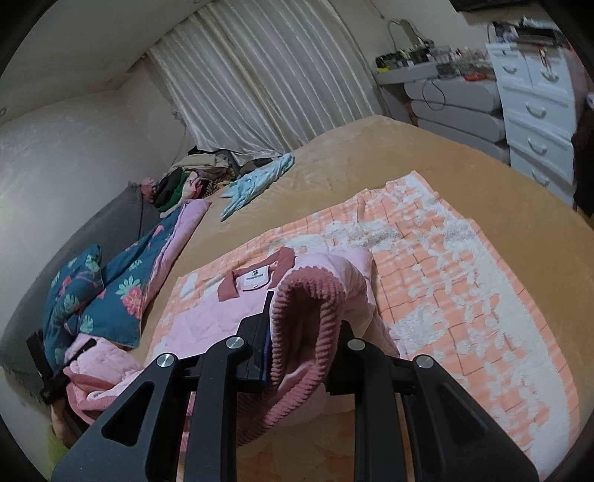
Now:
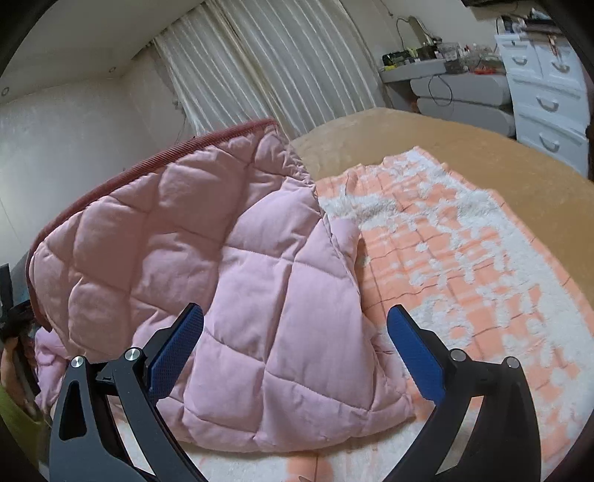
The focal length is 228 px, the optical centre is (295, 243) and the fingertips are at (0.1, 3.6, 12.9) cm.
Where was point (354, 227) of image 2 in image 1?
[368, 254]
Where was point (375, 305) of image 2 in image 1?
[386, 310]
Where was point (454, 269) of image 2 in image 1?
[438, 284]
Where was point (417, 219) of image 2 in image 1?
[414, 245]
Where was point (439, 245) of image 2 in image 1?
[429, 265]
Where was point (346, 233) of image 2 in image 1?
[363, 260]
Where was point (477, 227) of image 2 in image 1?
[457, 251]
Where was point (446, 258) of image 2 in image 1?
[433, 275]
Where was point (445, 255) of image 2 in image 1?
[433, 273]
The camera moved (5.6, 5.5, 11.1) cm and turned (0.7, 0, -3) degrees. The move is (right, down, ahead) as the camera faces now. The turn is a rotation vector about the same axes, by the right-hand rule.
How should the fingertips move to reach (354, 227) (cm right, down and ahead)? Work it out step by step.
Same point in image 1: (368, 254)
Lens distortion: small
Corrected for the turn = (368, 254) rotated by (-0.7, 0, 3) degrees = (367, 261)
Disparity in y = 261 - 227 = 34 px
Pixels from centre = 261 - 243 = 18 px
Depth = (focal length * move down - pixels from centre * move ahead) / disparity = (228 * 5.5 - 18 * 11.1) / 34 = (1254 - 199.8) / 34 = 1054.2 / 34 = 31.0 cm
Right of the camera ≈ 8.2 cm
Down from the camera ≈ -2.2 cm
Offset = (right, down, depth) - fingertips = (8.2, -2.2, 31.0) - (0.1, 3.6, 12.9) = (8.1, -5.8, 18.1) cm
Between the fingers? no
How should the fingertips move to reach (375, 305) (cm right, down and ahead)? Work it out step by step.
Same point in image 1: (386, 310)
Lens distortion: too large to triangulate
Estimated depth ≈ 22.9 cm
Right of the camera ≈ 8.7 cm
Down from the camera ≈ 6.7 cm
Offset = (right, down, depth) - fingertips = (8.7, 6.7, 22.9) - (0.1, 3.6, 12.9) = (8.6, 3.1, 10.0) cm
Between the fingers? no
